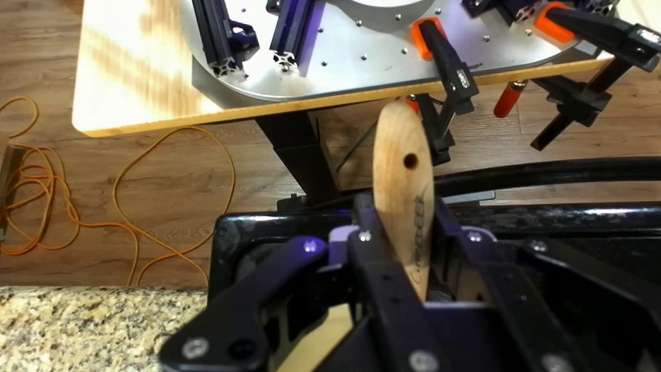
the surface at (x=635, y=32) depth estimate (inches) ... 13
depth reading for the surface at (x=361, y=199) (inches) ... 6
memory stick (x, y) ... memory stick not found
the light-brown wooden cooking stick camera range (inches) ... 6
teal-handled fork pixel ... not found
